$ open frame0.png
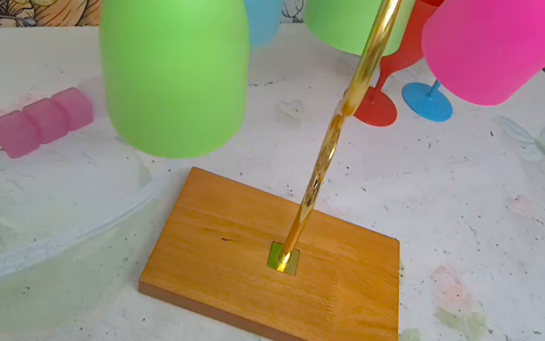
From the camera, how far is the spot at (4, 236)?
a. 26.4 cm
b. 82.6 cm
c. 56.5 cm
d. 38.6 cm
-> d.
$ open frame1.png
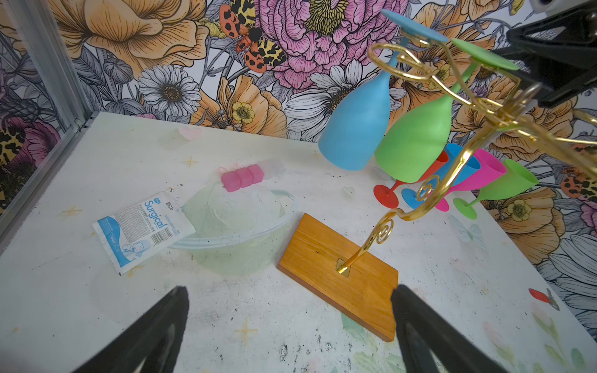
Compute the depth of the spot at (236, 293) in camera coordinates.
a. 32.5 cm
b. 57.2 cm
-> a.
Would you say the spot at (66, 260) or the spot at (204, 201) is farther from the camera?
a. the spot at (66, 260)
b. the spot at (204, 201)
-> b.
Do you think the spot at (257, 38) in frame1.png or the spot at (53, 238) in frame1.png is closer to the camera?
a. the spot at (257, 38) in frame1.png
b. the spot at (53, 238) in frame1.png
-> b.
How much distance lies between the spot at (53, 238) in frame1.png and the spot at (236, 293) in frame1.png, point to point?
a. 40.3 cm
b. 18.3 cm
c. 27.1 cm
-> c.
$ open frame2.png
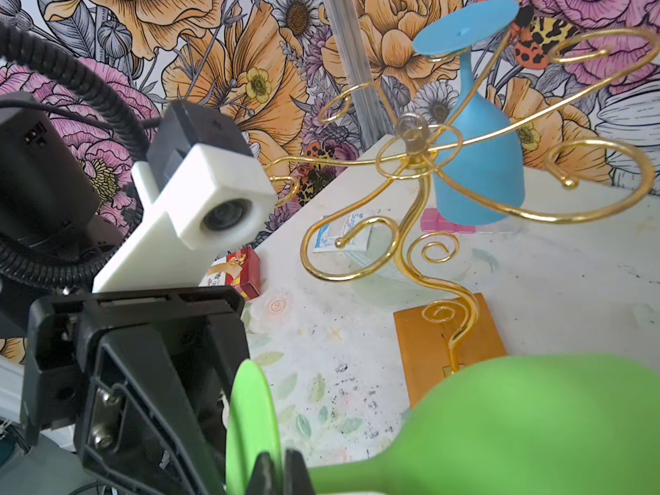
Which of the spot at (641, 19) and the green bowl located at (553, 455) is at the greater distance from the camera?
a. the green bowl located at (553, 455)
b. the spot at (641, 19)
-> b.
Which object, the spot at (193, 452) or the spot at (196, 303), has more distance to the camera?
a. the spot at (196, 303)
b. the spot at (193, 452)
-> a.
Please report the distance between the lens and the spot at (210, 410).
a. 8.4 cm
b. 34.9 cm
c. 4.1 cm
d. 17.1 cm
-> d.
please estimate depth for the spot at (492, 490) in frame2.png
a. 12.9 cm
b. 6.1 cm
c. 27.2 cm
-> a.
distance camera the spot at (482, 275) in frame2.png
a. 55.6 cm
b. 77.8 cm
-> a.
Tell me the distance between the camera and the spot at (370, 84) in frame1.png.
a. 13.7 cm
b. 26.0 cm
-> b.
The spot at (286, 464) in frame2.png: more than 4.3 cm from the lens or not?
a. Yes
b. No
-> a.
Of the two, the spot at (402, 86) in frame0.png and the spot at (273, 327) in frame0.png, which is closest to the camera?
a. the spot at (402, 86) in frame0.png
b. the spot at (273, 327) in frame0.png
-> b.
